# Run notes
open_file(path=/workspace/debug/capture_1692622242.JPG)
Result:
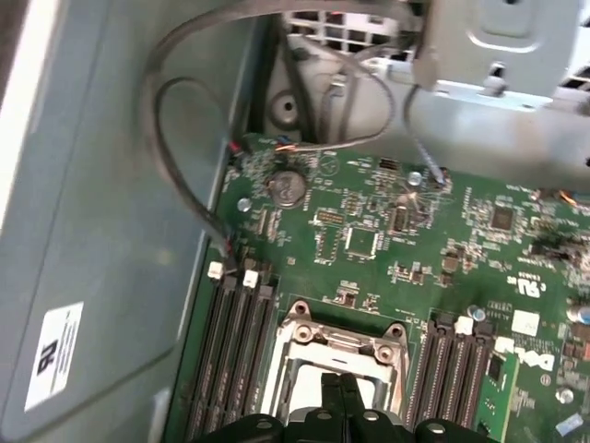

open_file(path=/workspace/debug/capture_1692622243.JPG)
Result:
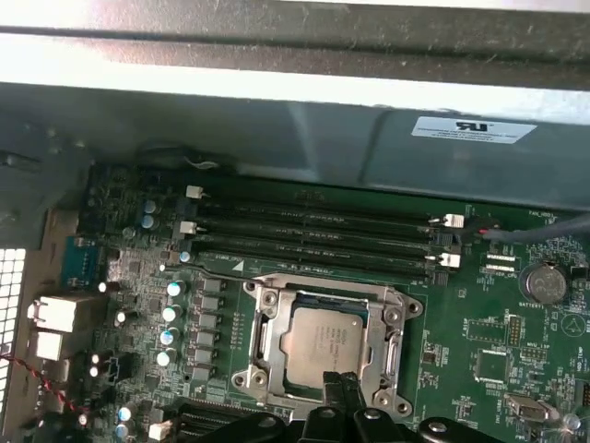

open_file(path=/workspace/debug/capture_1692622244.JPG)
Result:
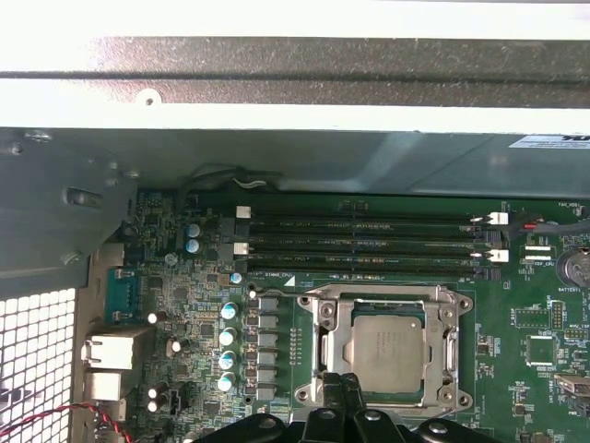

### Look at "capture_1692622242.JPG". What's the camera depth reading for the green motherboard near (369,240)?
Depth: 21.2 cm.

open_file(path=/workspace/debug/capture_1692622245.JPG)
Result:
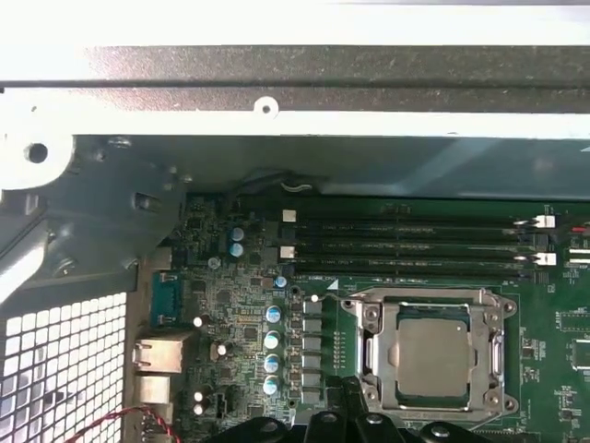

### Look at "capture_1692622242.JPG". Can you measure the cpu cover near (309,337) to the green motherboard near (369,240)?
About 6.4 cm apart.

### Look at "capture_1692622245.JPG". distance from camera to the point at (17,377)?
I'd estimate 11.9 cm.

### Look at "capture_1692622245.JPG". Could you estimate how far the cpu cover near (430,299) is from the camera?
The cpu cover near (430,299) sits about 21.3 cm away.

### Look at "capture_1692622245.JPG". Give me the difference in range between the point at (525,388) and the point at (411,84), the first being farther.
The point at (525,388) sits 13.7 cm further back.

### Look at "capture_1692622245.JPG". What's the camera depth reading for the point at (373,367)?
Roughly 20.7 cm.

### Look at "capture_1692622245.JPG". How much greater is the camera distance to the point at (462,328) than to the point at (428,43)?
12.9 cm more distance.

